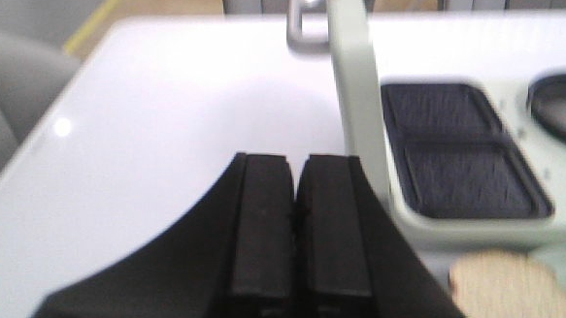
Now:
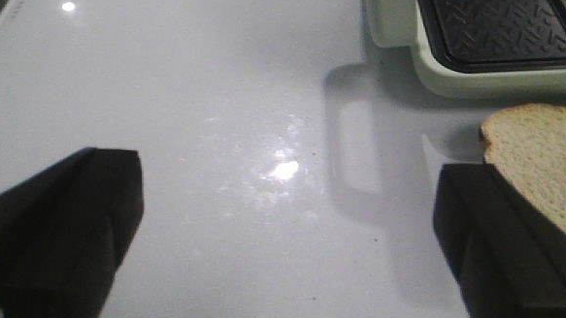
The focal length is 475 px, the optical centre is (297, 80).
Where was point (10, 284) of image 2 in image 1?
on the gripper
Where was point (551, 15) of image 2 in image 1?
[506, 173]
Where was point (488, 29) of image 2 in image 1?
[453, 182]
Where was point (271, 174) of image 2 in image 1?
hidden
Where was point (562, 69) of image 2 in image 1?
[516, 221]
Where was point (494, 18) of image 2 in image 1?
[458, 173]
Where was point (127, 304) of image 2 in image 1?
out of view
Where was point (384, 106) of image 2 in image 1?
hidden
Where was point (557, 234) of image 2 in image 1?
on the gripper
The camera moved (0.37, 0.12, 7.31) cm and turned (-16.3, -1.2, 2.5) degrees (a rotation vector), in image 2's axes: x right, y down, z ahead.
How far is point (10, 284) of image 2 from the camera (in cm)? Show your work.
Same point in image 1: it moves with the camera, so can't triangulate
Estimated depth ≈ 6.6 cm
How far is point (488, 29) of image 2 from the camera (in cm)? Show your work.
Same point in image 1: (453, 182)
Lens distortion: small
Corrected for the turn = (453, 182) rotated by (16.3, 1.2, -2.5) degrees = (463, 39)
Shift in x = 463 - 488 = -25 px
Pixels from centre = 463 - 297 = 166 px
Depth = (focal length × move right - pixels from centre × move ahead) / shift = (475 × 0.37 - 166 × 7.31) / (-25) = (175.75 - 1213.46) / (-25) = -1037.71 / (-25) = 41.5 cm
